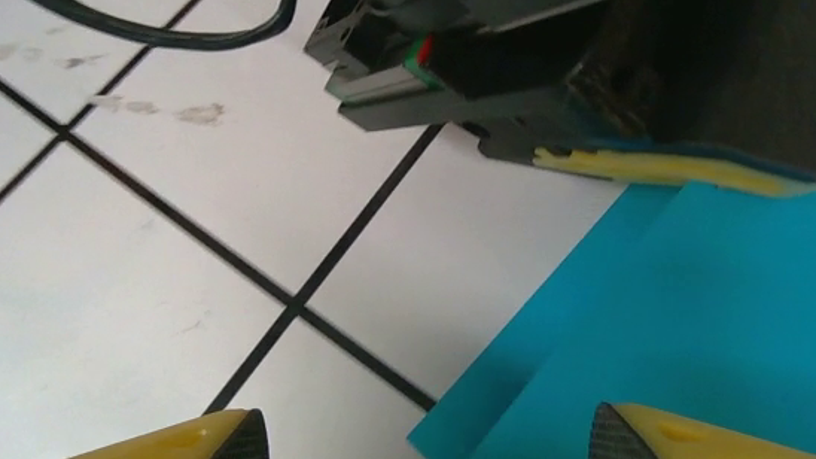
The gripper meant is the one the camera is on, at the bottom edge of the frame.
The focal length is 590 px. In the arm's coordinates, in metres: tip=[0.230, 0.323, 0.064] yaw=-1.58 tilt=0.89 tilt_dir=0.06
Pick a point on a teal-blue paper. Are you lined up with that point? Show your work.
Teal-blue paper: pixel (501, 371)
Going straight down, the gripper lands at: (447, 455)
Error right in the image ≈ 0.015 m
Error up in the image ≈ 0.020 m
Image right, in the arm's axes = (cos(yaw), sin(yaw)) = (cos(-1.58), sin(-1.58)) = (-0.009, -1.000)
Image up, in the arm's axes = (-sin(yaw), cos(yaw)) = (1.000, -0.009)
Move = error right × image right + error up × image up = 0.015 × (-0.009, -1.000) + 0.020 × (1.000, -0.009) = (0.020, -0.015) m
Target = tip + move = (0.230, 0.323) + (0.020, -0.015) = (0.250, 0.308) m
Distance to move = √(0.020² + (-0.015)²) = 0.025 m
Lined up (within 0.02 m)? 0.025 ≥ 0.02, so no
